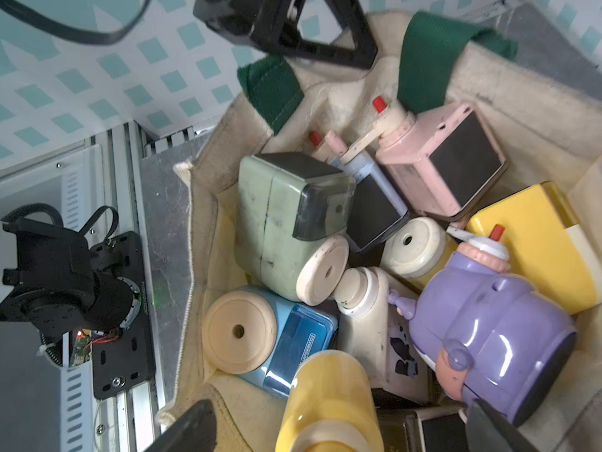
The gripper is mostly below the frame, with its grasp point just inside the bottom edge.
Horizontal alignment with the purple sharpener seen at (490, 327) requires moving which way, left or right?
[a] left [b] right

b

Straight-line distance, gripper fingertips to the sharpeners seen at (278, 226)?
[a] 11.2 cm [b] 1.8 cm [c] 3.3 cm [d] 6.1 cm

a

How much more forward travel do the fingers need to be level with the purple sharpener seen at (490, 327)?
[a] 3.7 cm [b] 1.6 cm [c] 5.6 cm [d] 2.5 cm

c

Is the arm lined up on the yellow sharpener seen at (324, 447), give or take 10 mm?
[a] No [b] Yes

a

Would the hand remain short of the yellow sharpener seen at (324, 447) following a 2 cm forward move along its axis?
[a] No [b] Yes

a

